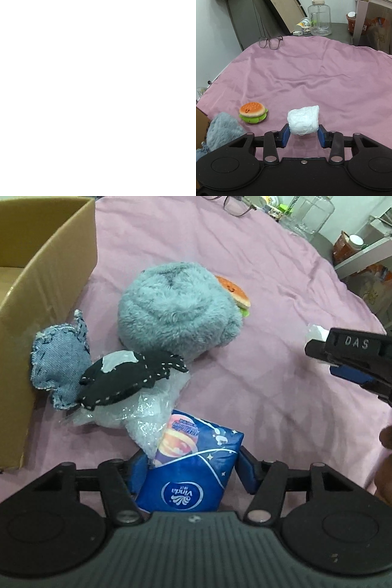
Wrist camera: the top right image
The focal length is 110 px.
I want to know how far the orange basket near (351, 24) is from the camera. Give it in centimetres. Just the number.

46.3

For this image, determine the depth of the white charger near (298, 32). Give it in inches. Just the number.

22.4

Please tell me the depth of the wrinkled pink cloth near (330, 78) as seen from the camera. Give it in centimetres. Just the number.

26.2

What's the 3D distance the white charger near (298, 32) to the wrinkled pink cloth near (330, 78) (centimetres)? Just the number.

45.3

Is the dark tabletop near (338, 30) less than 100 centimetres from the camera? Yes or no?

yes

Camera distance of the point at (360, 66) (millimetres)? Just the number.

269

